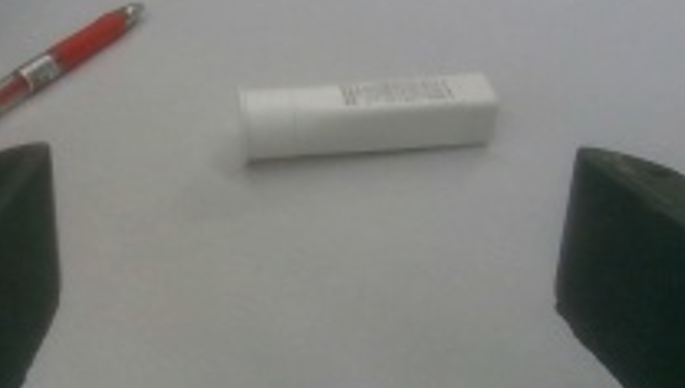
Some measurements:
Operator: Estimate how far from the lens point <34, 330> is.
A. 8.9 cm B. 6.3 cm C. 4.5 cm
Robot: A. 8.9 cm
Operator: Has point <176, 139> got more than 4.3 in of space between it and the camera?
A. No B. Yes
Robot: B. Yes
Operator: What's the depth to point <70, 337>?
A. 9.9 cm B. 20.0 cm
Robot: B. 20.0 cm
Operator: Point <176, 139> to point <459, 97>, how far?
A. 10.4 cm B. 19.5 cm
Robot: A. 10.4 cm
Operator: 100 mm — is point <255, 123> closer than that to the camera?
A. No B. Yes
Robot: A. No
